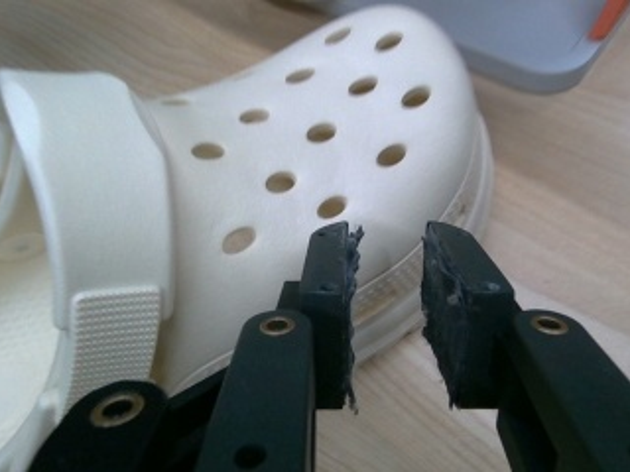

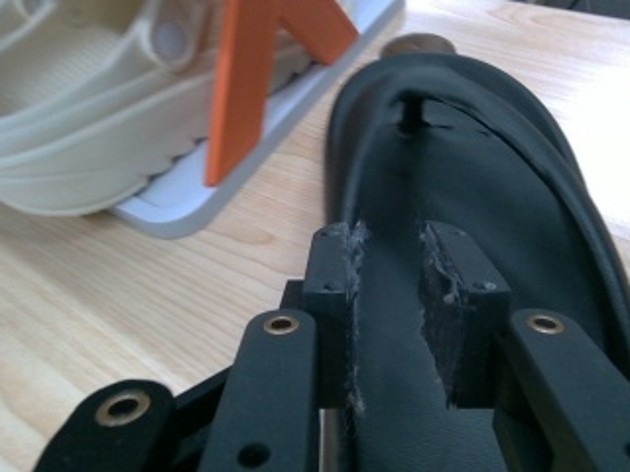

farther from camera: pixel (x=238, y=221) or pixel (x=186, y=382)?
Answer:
pixel (x=238, y=221)
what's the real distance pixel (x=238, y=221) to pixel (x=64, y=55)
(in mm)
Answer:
130
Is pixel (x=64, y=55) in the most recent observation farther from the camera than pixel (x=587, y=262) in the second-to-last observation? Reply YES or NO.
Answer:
YES.
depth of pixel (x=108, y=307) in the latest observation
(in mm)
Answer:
199
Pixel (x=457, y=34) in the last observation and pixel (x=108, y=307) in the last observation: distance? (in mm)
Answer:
264
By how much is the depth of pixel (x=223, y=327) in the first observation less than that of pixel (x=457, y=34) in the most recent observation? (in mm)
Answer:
189
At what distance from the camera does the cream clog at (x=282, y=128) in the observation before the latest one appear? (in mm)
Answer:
115
